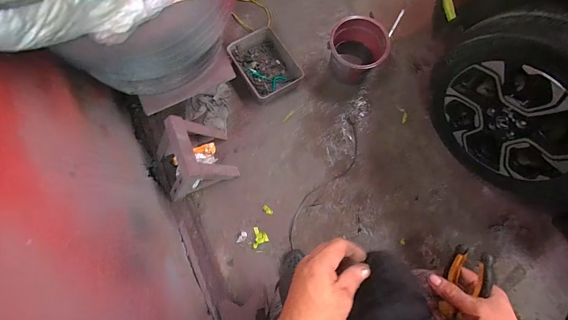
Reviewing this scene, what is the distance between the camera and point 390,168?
4.488 ft

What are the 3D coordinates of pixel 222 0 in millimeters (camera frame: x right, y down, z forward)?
(-205, -530, 874)

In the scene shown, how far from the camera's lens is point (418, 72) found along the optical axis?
137.0cm

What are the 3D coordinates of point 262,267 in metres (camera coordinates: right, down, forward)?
(-0.102, 0.508, 1.246)

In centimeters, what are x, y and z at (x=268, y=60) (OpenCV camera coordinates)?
(-8.8, -55.0, 145.7)

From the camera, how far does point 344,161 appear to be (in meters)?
1.37

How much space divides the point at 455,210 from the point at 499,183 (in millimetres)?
228

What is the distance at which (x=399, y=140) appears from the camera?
1390mm

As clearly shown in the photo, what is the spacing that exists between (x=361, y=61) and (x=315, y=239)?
3.071 feet

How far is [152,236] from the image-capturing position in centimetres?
101.5

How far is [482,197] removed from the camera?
1.28 meters

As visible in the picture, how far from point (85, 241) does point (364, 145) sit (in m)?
1.22

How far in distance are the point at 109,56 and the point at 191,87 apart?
0.35 metres

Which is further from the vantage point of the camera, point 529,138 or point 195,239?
point 195,239

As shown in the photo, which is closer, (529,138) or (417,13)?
(529,138)

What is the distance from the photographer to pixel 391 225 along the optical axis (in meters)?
1.32

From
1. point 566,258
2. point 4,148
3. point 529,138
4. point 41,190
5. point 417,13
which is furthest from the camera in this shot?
point 417,13

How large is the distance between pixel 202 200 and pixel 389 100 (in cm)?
110.6

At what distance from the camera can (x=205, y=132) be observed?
1272 millimetres

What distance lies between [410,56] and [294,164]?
874 millimetres

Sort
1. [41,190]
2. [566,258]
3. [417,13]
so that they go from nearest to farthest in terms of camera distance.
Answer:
[41,190]
[566,258]
[417,13]

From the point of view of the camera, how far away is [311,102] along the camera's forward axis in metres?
1.43
